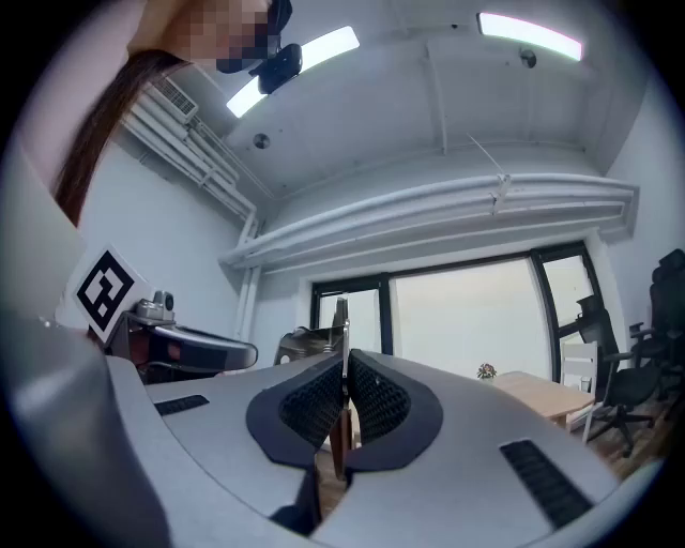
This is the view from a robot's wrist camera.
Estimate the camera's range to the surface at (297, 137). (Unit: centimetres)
About 157.6 cm from the camera.
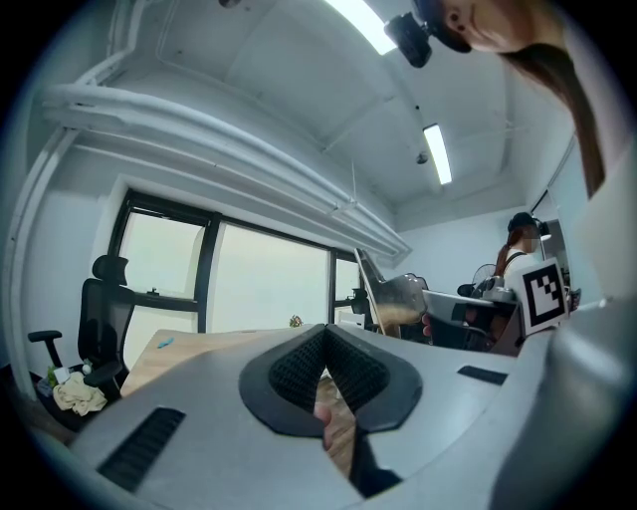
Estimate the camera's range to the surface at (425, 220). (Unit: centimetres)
About 290.3 cm from the camera.
